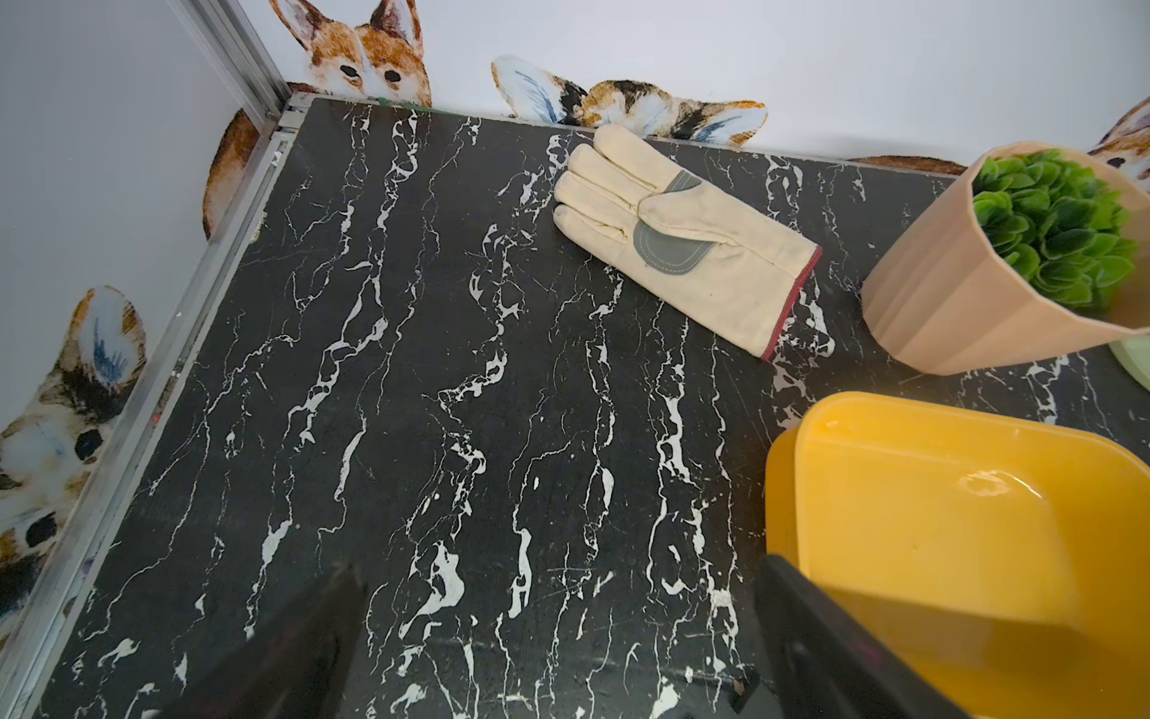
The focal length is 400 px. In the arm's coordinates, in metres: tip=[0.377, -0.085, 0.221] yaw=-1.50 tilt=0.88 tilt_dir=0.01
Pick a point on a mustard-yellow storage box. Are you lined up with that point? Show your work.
Mustard-yellow storage box: pixel (933, 498)
Going straight down, the gripper lands at: (543, 552)
Gap right in the picture: about 0.296 m
Gap up in the picture: about 0.033 m
Picture right, in the arm's axes = (cos(yaw), sin(yaw)) = (cos(-1.50), sin(-1.50)) = (0.071, -0.997)
Picture up, in the arm's axes = (-sin(yaw), cos(yaw)) = (0.997, 0.071)
Move = gap right * picture right + gap up * picture up = 0.296 * (0.071, -0.997) + 0.033 * (0.997, 0.071) = (0.054, -0.293) m
Goal = tip + move = (0.377, -0.085) + (0.054, -0.293) = (0.431, -0.378) m
Length of the move = sqrt(0.054^2 + (-0.293)^2) = 0.298 m
Lined up (within 0.02 m)? 0.298 >= 0.02, so no
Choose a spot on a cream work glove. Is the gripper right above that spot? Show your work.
Cream work glove: pixel (684, 236)
Going straight down, the gripper lands at: (543, 552)
Gap right in the picture: about 0.128 m
Gap up in the picture: about 0.249 m
Picture right, in the arm's axes = (cos(yaw), sin(yaw)) = (cos(-1.50), sin(-1.50)) = (0.071, -0.997)
Picture up, in the arm's axes = (-sin(yaw), cos(yaw)) = (0.997, 0.071)
Move = gap right * picture right + gap up * picture up = 0.128 * (0.071, -0.997) + 0.249 * (0.997, 0.071) = (0.257, -0.110) m
Goal = tip + move = (0.377, -0.085) + (0.257, -0.110) = (0.634, -0.195) m
Length of the move = sqrt(0.257^2 + (-0.110)^2) = 0.280 m
Lined up (within 0.02 m)? 0.280 >= 0.02, so no
